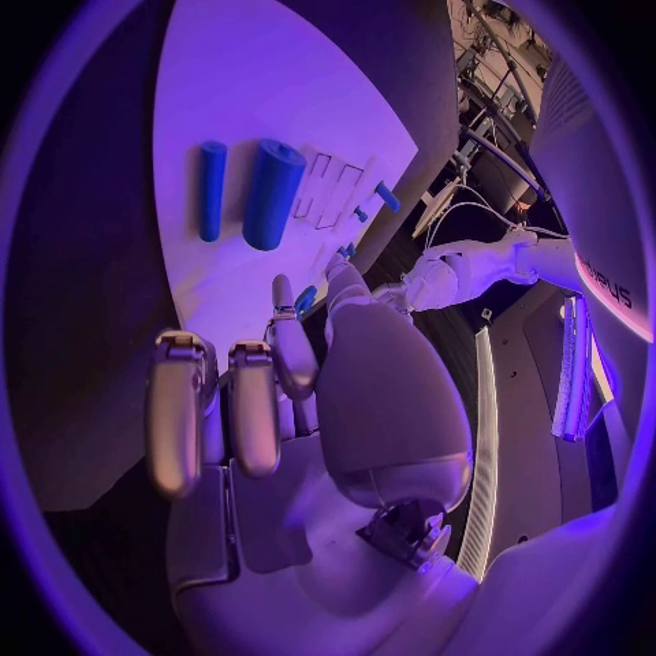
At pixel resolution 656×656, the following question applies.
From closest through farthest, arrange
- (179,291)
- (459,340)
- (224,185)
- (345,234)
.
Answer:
(224,185)
(179,291)
(345,234)
(459,340)

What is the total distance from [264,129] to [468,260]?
0.414 metres

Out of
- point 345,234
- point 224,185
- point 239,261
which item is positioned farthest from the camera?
point 345,234

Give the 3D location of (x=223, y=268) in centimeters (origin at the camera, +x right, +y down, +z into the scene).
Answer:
(-9.4, -4.4, 15.5)

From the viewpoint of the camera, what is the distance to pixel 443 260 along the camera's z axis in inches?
13.40

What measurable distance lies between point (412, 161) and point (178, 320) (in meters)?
0.442

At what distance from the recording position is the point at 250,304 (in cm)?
23.7

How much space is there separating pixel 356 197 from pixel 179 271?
230mm

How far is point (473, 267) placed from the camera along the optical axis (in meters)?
0.311

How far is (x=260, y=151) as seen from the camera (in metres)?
0.091

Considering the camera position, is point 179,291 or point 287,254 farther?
point 287,254

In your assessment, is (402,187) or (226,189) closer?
(226,189)

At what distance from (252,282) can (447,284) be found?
360mm

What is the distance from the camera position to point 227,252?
14.6 centimetres

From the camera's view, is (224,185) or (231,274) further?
(231,274)

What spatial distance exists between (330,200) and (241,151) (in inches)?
4.15

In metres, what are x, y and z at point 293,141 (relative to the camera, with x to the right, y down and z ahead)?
(-0.023, -0.113, 0.111)

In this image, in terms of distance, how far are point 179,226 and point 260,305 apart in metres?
0.168

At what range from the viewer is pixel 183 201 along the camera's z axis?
84 mm

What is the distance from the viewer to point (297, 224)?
0.195 meters

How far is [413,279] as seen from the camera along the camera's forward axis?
36.0cm

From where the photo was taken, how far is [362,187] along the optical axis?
0.229 m

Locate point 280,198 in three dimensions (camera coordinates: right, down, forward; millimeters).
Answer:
(-28, -69, 111)
